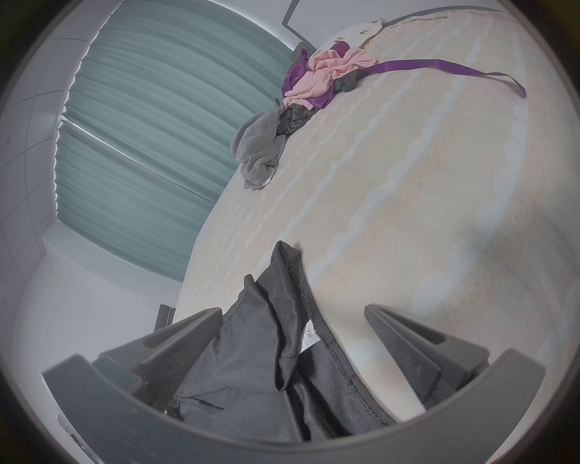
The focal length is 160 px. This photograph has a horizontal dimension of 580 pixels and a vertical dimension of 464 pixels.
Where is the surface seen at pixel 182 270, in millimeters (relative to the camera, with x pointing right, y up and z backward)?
(-1695, -603, -2142)

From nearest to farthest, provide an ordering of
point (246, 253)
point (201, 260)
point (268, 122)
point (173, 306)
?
point (246, 253), point (268, 122), point (201, 260), point (173, 306)

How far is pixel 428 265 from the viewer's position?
7.1 centimetres

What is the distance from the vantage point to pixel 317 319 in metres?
0.111

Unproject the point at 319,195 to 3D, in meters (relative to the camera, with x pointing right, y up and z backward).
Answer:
(0.035, 0.043, -0.179)

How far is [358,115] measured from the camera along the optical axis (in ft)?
0.604

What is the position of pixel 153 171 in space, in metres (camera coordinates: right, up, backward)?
(-1.411, 0.629, -1.238)

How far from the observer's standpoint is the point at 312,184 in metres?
0.201

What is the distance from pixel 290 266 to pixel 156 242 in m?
2.414

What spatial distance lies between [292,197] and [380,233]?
146mm

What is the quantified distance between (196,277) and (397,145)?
2.377ft

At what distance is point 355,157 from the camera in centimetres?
15.6

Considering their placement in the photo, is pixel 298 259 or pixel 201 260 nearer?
pixel 298 259

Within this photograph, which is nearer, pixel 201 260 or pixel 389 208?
pixel 389 208

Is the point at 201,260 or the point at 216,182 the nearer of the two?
the point at 201,260

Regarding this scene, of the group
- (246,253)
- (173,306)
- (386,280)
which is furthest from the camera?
(173,306)

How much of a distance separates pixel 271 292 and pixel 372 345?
0.107 meters

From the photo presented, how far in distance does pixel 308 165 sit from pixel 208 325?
23.5 centimetres

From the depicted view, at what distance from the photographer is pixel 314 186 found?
7.73 inches

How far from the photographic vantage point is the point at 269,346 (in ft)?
0.405

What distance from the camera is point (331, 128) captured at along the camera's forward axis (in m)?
0.228

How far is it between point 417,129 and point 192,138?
1700 millimetres

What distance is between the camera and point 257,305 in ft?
0.534
